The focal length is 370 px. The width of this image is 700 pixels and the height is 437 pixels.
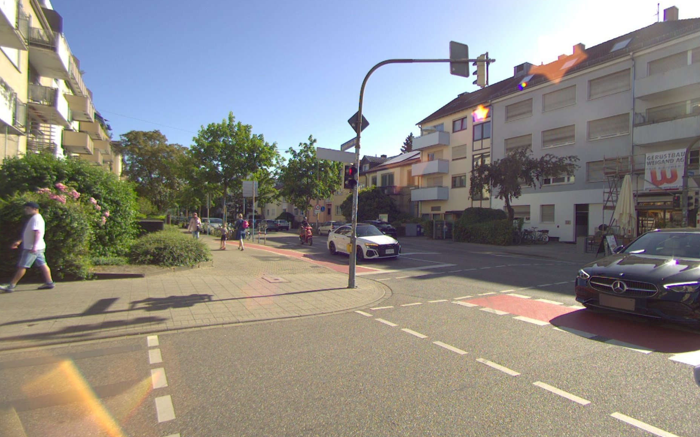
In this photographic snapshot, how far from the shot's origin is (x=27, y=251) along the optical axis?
23.5 ft

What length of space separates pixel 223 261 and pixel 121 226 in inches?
121

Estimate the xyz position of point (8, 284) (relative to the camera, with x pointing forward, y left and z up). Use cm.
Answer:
(750, 687, -127)

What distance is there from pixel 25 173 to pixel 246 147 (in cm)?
2244

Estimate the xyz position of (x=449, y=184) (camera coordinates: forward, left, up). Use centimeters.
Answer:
(3815, -1026, 339)

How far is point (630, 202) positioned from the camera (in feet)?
66.5

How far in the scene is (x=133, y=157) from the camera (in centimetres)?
5867

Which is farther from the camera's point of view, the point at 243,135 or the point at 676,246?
the point at 243,135

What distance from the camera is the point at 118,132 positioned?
62.1m

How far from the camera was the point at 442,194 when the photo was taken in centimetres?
3817

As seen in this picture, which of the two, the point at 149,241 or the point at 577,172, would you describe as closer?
the point at 149,241

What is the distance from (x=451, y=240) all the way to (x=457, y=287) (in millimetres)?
17664

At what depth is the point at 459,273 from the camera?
418 inches

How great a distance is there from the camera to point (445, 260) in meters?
13.8

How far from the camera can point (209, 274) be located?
378 inches

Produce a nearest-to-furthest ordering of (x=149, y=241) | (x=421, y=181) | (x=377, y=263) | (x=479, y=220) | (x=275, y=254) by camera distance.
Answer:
(x=149, y=241), (x=377, y=263), (x=275, y=254), (x=479, y=220), (x=421, y=181)

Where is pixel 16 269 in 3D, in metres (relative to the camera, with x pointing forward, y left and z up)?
(7.85, 7.02, -1.04)

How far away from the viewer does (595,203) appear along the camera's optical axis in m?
25.9

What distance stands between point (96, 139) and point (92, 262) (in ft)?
145

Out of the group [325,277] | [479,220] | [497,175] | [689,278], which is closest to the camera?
[689,278]

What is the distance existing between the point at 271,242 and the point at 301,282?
44.1ft

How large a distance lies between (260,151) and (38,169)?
73.7ft

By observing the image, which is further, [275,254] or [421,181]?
[421,181]
